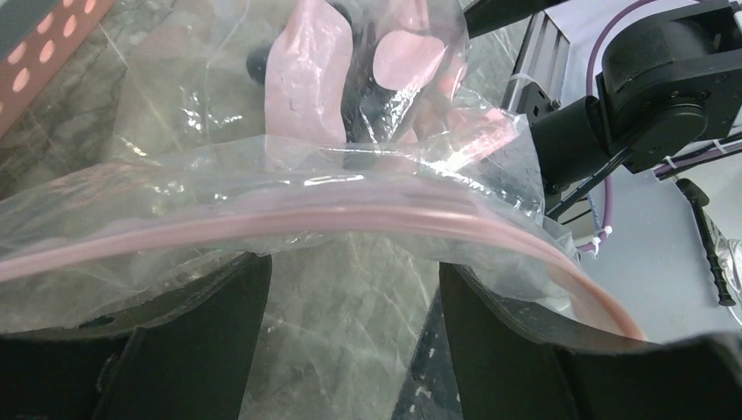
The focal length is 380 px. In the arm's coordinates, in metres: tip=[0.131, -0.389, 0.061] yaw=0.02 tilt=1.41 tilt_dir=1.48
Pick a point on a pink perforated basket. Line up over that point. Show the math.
Pink perforated basket: pixel (31, 65)
Spot straight below the gripper: (303, 284)
Error right in the image ≈ -0.119 m
Error up in the image ≈ 0.048 m
Image right, in the arm's axes = (cos(yaw), sin(yaw)) = (cos(0.02), sin(0.02)) = (1.000, 0.020)
Image up, in the arm's axes = (-sin(yaw), cos(yaw)) = (-0.020, 1.000)
Move = error right × image right + error up × image up = -0.119 × (1.000, 0.020) + 0.048 × (-0.020, 1.000) = (-0.120, 0.046) m
Target = tip + move = (0.131, -0.389) + (-0.120, 0.046) = (0.011, -0.343) m
Distance to move = √((-0.120)² + 0.046²) = 0.129 m
Already lined up (within 0.02 m)? 0.129 ≥ 0.02, so no
